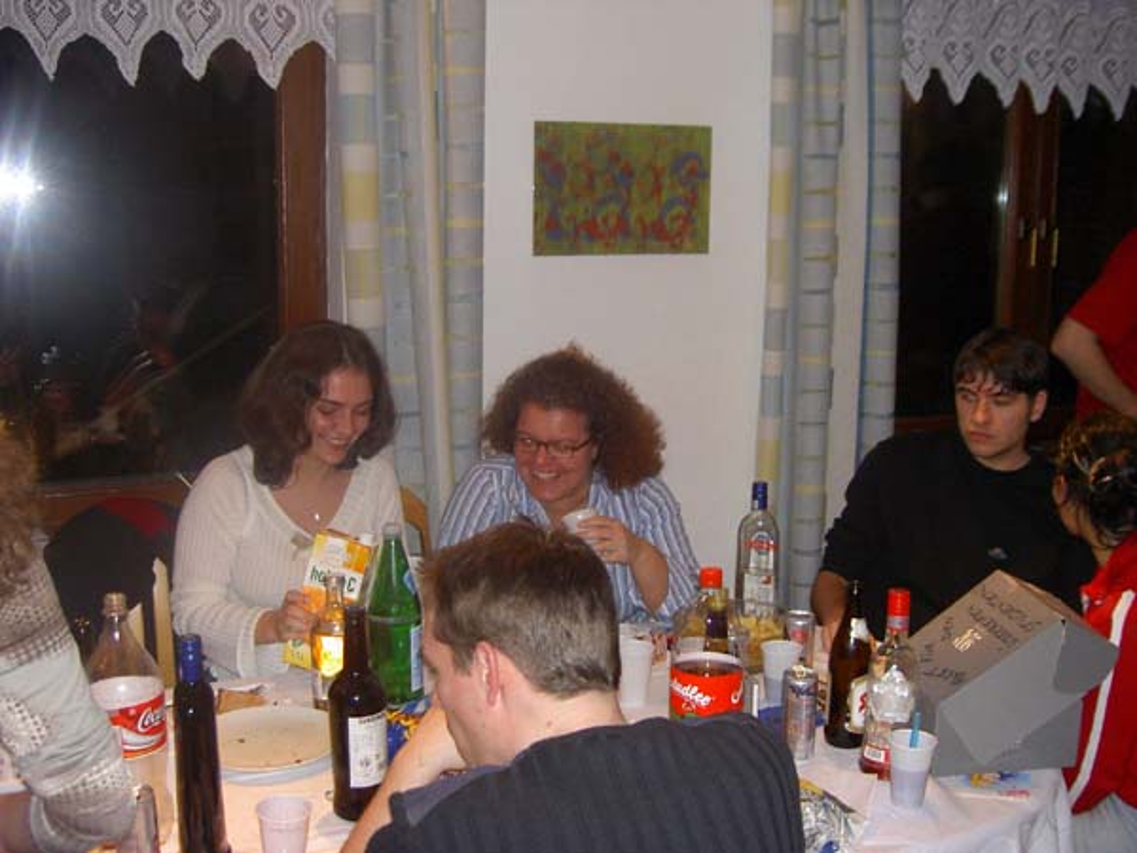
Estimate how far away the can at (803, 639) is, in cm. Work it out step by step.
Edges: (802, 609), (802, 664)
Actual span ≈ 9.6 cm
Apparent span = 664 - 609 = 55 px
Focal length ≈ 1280 px
Depth = focal length · actual span / apparent span = 1280 · 9.6 / 55 = 223.4 cm
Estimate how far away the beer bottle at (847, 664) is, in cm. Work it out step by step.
Edges: (858, 581), (840, 748)
Actual span ≈ 25.5 cm
Apparent span = √((858 - 840)² + (748 - 581)²) = 168 px
Depth = focal length · actual span / apparent span = 1280 · 25.5 / 168 = 194.3 cm
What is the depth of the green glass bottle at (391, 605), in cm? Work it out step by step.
Edges: (387, 526), (402, 706)
Actual span ≈ 30.2 cm
Apparent span = √((402 - 387)² + (706 - 526)²) = 181 px
Depth = focal length · actual span / apparent span = 1280 · 30.2 / 181 = 213.6 cm
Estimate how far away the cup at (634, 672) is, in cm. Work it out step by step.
Edges: (637, 637), (636, 708)
Actual span ≈ 12.0 cm
Apparent span = √((637 - 636)² + (708 - 637)²) = 71 px
Depth = focal length · actual span / apparent span = 1280 · 12.0 / 71 = 216.3 cm
